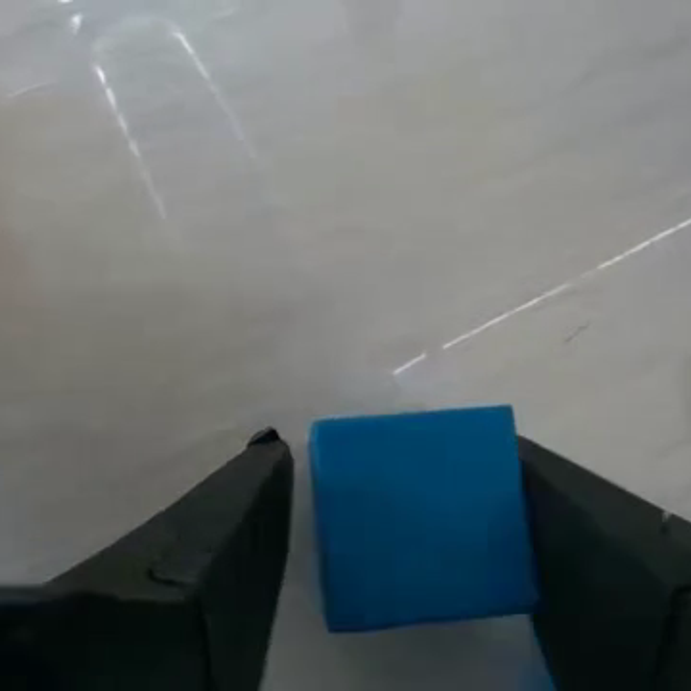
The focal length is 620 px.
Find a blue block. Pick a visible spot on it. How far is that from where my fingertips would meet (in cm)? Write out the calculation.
Where the fingertips would meet: at (397, 459), depth ≈ 11.0 cm
Blue block: at (417, 471), depth ≈ 9.5 cm
Forward = object depth − fingertip depth = 9.5 − 11.0 = -1.5 cm
Right of the fingertips ≈ 0.2 cm
Down from the fingertips ≈ -0.1 cm
Total distance = √(forward² + right² + down²) = √((-1.5)² + 0.2² + (-0.1)²) = 1.5 cm
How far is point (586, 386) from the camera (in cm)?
13.1
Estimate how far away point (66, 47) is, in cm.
14.6
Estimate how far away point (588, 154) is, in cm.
14.6
